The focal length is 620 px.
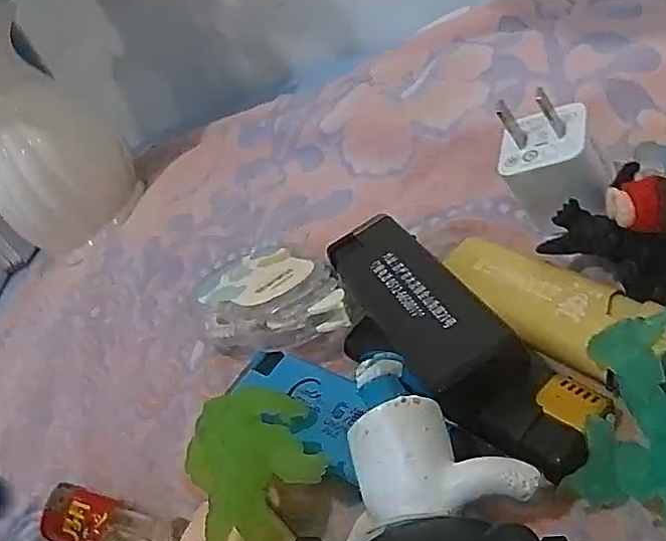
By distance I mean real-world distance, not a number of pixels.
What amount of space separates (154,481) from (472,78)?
0.194 metres

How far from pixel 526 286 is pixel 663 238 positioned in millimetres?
38

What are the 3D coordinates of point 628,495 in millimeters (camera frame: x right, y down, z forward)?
(60, 45, 110)

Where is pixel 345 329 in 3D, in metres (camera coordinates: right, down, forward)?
(0.004, 0.017, 0.180)

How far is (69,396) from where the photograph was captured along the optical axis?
0.851 ft

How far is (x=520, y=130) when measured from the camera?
0.173 m

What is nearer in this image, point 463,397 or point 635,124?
point 463,397

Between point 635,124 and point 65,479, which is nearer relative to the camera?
point 635,124

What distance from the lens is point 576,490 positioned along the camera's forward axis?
11.5 cm

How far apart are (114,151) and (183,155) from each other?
45 mm

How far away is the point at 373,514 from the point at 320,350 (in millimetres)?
80

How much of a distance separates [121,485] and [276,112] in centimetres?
22.6

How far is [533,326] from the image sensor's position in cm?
14.6

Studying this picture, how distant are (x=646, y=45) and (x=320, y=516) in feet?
0.665

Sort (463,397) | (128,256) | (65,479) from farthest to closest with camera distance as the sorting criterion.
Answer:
(128,256), (65,479), (463,397)

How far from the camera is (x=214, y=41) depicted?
17.79 inches

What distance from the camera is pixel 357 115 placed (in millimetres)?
273

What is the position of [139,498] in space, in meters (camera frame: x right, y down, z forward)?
(-0.066, 0.072, 0.189)

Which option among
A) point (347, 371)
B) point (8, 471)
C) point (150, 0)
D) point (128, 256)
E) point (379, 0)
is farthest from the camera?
point (150, 0)

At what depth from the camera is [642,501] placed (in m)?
0.108

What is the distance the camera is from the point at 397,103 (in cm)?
26.1

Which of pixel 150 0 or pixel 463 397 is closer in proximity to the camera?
pixel 463 397

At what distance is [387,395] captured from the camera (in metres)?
0.148
